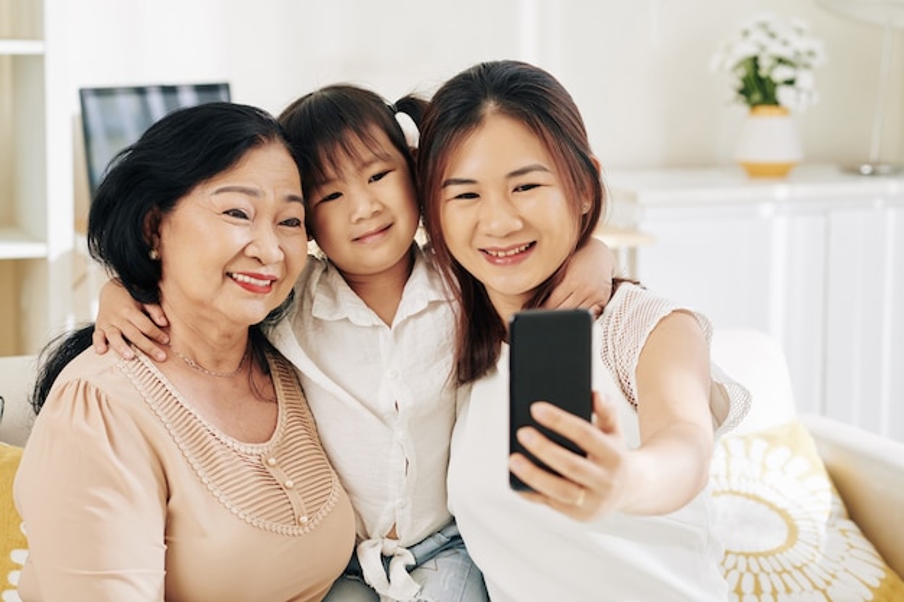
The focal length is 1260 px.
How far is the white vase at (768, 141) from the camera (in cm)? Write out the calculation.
Edges: (768, 104), (768, 178)
Actual span ≈ 19.6 cm
Apparent span = 178 - 104 = 74 px
Distance from the camera = focal length · actual span / apparent span = 1260 · 19.6 / 74 = 333.7 cm
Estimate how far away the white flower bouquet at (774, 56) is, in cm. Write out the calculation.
Edges: (711, 61), (824, 60)
Actual span ≈ 30.1 cm
Apparent span = √((824 - 711)² + (61 - 60)²) = 113 px
Distance from the camera = focal length · actual span / apparent span = 1260 · 30.1 / 113 = 335.6 cm
